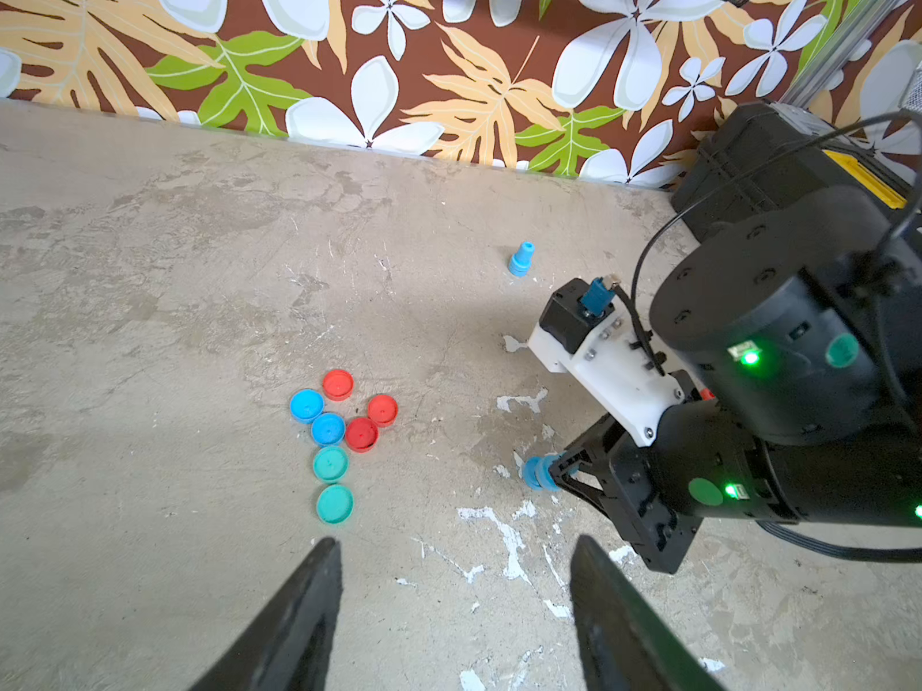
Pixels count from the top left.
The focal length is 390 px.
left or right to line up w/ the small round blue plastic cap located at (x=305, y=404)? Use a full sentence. In this image, the small round blue plastic cap located at (x=305, y=404) sits on the gripper's left.
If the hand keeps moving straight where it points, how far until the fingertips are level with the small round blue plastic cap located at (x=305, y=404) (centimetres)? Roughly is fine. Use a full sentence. Along the gripper's pointing direction, the small round blue plastic cap located at (x=305, y=404) lies ahead of the fingertips by 20 cm.
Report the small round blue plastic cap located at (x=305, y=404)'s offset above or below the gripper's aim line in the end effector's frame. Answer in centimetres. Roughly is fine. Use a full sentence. The up/down offset of the small round blue plastic cap located at (x=305, y=404) from the tool axis, in the gripper frame, is 10 cm down.
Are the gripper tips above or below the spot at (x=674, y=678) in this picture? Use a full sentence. In the picture, the gripper tips are above the spot at (x=674, y=678).
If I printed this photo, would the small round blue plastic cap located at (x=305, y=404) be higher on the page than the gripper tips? Yes.
